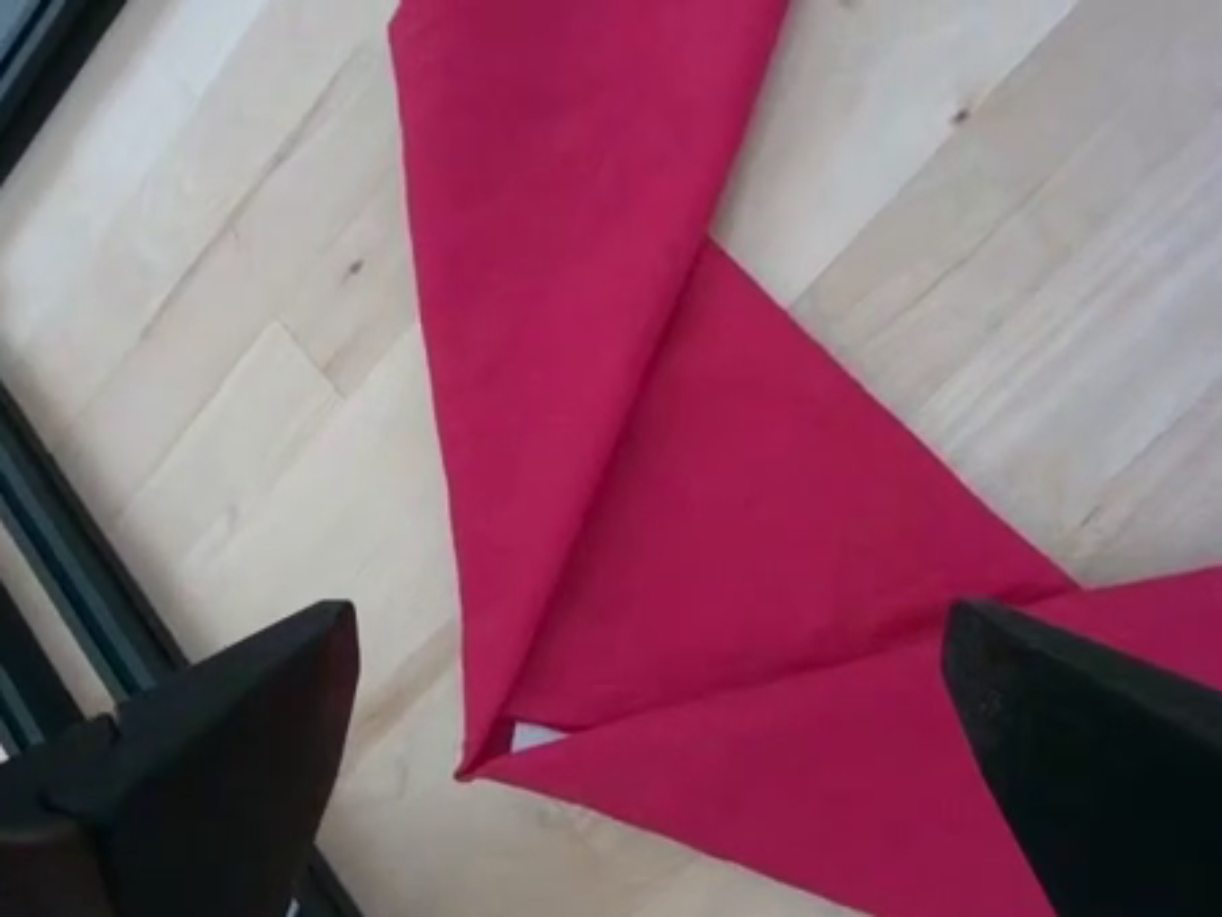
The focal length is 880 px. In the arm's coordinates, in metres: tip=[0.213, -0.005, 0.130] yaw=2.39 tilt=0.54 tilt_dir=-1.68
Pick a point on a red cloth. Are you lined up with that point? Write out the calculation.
Red cloth: pixel (724, 540)
Spot straight below the gripper: (790, 598)
Error right in the picture ≈ -0.019 m
Error up in the picture ≈ 0.016 m
Picture right, in the arm's axes = (cos(yaw), sin(yaw)) = (cos(2.39), sin(2.39)) = (-0.731, 0.683)
Picture up, in the arm's axes = (-sin(yaw), cos(yaw)) = (-0.683, -0.731)
Move = error right × picture right + error up × picture up = -0.019 × (-0.731, 0.683) + 0.016 × (-0.683, -0.731) = (0.003, -0.025) m
Goal = tip + move = (0.213, -0.005) + (0.003, -0.025) = (0.216, -0.030) m
Length of the move = √(0.003² + (-0.025)²) = 0.025 m
Lined up (within 0.02 m)? 0.025 ≥ 0.02, so no
